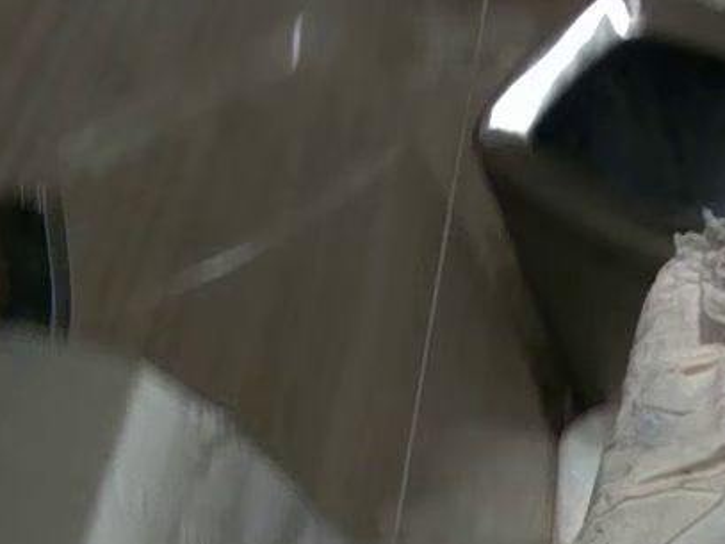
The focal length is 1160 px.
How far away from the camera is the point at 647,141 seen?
74.6 centimetres

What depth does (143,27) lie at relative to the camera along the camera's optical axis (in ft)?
1.298

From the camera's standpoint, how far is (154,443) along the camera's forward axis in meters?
0.219

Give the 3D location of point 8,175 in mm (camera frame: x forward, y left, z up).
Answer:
(331, 88, 24)

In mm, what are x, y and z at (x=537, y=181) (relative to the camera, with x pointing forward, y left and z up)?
(645, -97, 50)

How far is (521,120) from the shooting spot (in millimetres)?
678

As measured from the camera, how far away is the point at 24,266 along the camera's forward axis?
0.228 m

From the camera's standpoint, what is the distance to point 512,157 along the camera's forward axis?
25.94 inches

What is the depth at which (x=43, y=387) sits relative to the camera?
21.3 cm

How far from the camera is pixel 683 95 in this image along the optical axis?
28.14 inches

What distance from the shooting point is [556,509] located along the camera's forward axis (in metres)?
0.833
